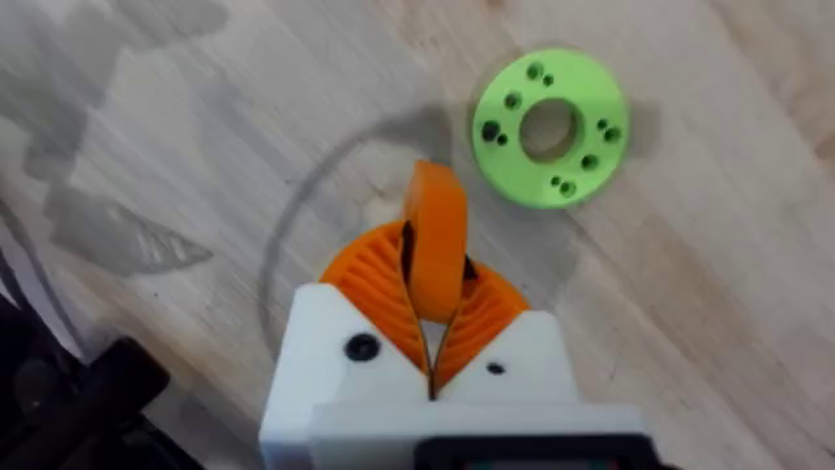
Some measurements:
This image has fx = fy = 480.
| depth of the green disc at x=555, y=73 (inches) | 10.3 |
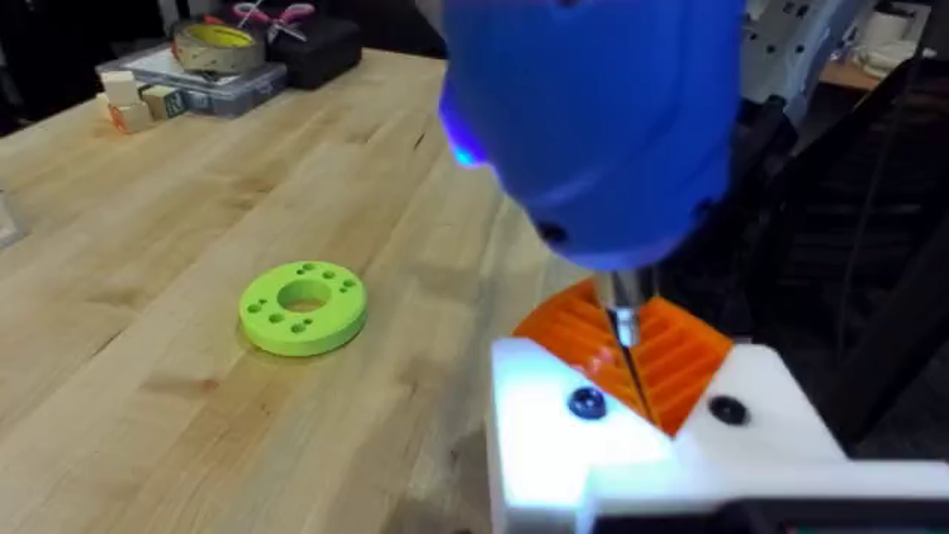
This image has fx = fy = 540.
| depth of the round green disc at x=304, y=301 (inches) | 16.1 |
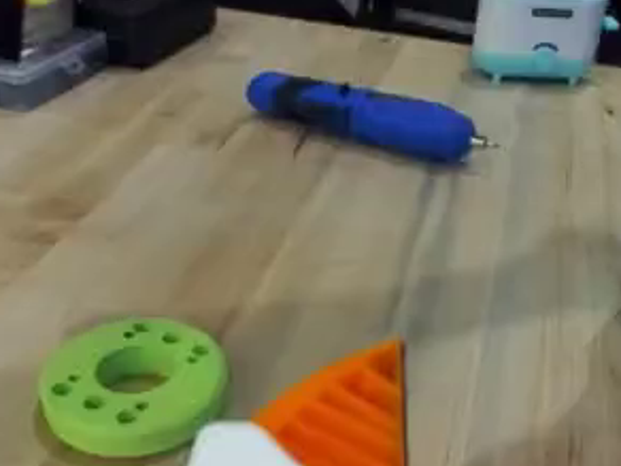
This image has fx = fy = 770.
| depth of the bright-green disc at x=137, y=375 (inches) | 15.9 |
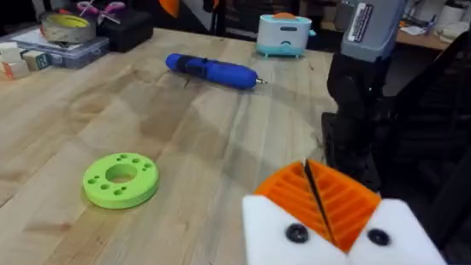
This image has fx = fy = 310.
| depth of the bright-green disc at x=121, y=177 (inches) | 15.9 |
